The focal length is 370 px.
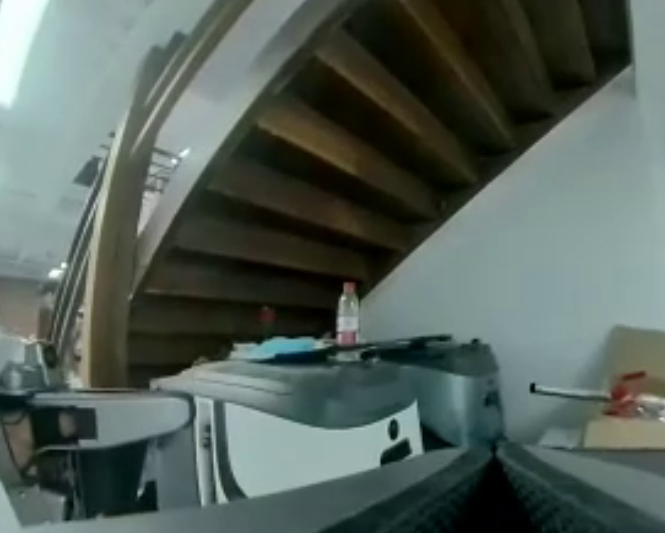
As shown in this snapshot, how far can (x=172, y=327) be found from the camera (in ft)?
5.922

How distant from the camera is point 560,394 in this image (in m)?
0.957

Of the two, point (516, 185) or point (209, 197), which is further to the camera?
point (516, 185)

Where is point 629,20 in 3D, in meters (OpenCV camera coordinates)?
(1.139, -1.097, 1.055)

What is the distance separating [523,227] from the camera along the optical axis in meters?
1.685

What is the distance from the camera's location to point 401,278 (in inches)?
83.67

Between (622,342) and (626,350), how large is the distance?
4.5cm

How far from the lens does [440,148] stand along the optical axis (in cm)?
153.9

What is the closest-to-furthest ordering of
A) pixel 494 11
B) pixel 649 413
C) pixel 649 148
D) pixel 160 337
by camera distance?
1. pixel 649 413
2. pixel 494 11
3. pixel 649 148
4. pixel 160 337

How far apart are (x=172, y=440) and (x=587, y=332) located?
1.652 metres

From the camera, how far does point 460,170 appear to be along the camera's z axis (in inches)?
66.75

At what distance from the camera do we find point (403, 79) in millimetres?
1331

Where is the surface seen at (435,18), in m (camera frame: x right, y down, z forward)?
(0.278, -0.837, 1.098)

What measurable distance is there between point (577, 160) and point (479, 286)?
83.8 cm

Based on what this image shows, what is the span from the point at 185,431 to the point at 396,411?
0.519 meters

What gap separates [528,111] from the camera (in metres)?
1.583

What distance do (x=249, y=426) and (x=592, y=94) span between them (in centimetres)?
198.7

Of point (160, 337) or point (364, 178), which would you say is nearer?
point (364, 178)

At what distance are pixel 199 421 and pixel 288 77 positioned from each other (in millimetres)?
902

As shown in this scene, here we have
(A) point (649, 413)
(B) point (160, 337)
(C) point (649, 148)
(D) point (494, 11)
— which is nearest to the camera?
(A) point (649, 413)

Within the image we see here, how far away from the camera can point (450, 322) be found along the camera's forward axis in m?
1.891

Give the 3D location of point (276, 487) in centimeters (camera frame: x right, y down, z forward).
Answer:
(-14.4, 44.9, 76.1)

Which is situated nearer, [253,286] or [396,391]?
[396,391]
